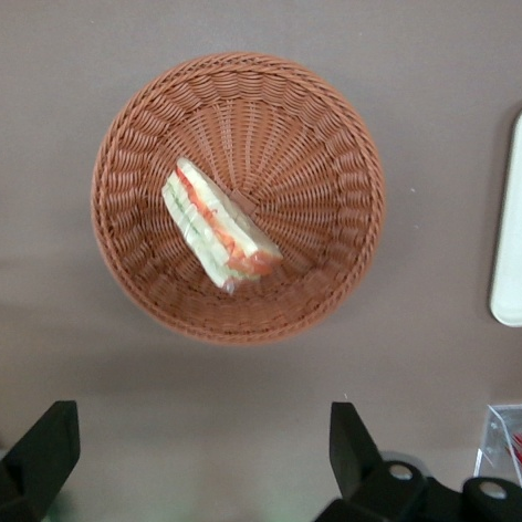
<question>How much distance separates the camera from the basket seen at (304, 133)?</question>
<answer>0.448 m</answer>
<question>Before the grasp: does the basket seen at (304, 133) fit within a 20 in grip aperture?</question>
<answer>Yes</answer>
